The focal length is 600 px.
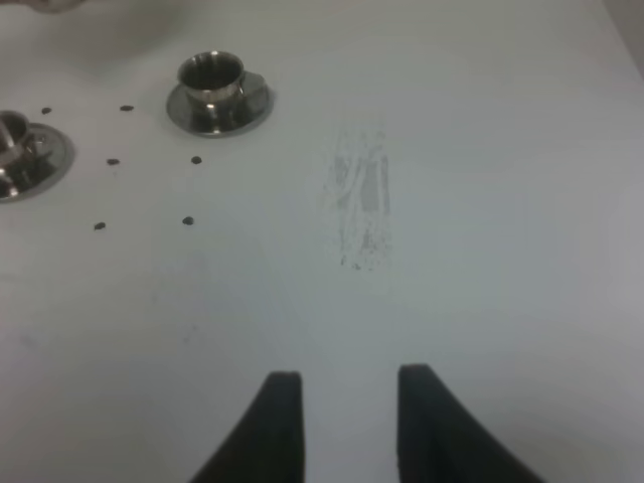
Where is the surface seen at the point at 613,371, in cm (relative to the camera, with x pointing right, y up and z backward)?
(17.9, -7.7, -37.4)

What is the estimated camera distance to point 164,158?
52.5 cm

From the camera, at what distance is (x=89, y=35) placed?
2.160 feet

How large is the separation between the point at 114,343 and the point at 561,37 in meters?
0.514

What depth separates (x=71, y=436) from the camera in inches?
3.66

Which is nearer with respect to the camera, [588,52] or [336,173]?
[336,173]

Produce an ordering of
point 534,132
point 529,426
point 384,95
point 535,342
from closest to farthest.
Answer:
point 529,426, point 535,342, point 534,132, point 384,95

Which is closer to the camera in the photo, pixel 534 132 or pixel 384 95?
pixel 534 132

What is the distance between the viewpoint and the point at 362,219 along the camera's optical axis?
46.7cm

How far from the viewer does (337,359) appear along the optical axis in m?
0.390

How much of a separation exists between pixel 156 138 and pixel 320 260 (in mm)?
206

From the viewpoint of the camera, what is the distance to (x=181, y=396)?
1.243ft

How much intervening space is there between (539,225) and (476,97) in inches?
6.36

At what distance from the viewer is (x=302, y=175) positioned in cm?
50.3

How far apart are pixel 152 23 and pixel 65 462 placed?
0.658 metres

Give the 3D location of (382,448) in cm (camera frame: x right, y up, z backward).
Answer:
(3.6, -11.7, -35.1)

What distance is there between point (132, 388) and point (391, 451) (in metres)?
0.164

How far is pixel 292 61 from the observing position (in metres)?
0.611

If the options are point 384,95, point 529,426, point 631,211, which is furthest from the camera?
point 384,95

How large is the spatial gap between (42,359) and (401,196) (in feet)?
0.930

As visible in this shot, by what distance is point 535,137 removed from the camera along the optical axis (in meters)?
0.521

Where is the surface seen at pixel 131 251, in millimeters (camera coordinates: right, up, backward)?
(-142, -4, -459)

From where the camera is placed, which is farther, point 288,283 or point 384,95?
point 384,95
